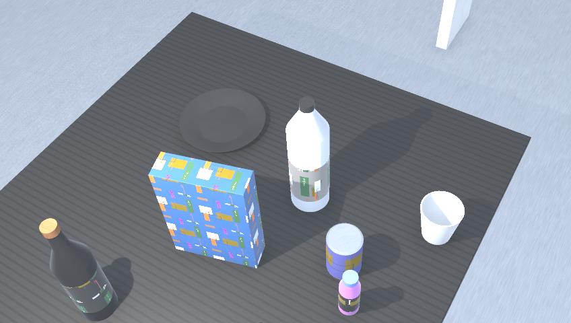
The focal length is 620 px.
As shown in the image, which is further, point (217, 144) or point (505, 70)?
point (505, 70)

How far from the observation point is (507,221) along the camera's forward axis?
215.0 centimetres

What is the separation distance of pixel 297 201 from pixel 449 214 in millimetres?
331

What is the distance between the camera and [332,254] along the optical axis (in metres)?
1.211

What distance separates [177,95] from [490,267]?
117.5 centimetres

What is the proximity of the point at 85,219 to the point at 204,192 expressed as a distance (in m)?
0.427

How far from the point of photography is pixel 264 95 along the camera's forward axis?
1625 mm

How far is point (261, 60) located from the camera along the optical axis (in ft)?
5.612

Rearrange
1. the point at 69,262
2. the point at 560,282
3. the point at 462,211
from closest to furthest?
the point at 69,262, the point at 462,211, the point at 560,282

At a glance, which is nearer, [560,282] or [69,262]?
[69,262]

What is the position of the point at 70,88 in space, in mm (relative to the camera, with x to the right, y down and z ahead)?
(-939, -319, 2687)

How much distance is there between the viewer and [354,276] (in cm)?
114.7

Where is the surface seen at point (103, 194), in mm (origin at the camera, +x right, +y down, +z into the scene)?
(-429, 79, 1449)

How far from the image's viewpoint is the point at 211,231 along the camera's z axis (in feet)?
4.059

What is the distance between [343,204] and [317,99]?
0.337 meters

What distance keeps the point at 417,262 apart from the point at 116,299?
63.1 cm

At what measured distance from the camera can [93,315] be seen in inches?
48.42

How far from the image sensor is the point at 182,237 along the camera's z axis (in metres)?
1.296

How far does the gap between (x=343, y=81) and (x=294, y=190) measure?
1.397 ft

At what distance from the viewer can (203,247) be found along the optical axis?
1.302 m

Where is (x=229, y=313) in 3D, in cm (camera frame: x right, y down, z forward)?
(-11.2, 30.9, 124.5)

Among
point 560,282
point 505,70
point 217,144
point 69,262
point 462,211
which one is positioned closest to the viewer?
point 69,262
